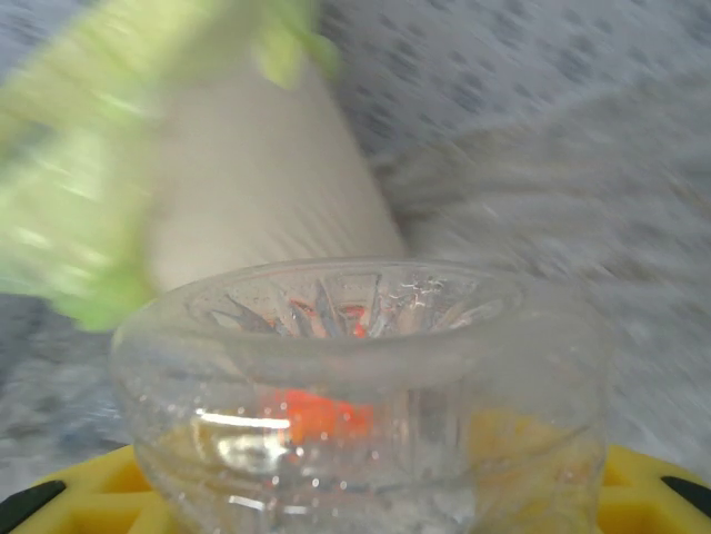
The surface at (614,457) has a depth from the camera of 6.7 centimeters.
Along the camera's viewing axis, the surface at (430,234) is 46.0 centimeters out.
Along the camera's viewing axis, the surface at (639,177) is 38.8 centimeters out.
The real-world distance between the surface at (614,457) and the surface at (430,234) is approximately 40.0 centimeters.
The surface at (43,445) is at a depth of 54.4 centimeters.
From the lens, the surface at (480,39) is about 45.8 centimeters away.
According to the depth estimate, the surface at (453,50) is 47.1 centimeters from the camera.
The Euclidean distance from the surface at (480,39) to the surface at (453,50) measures 2.9 centimeters.
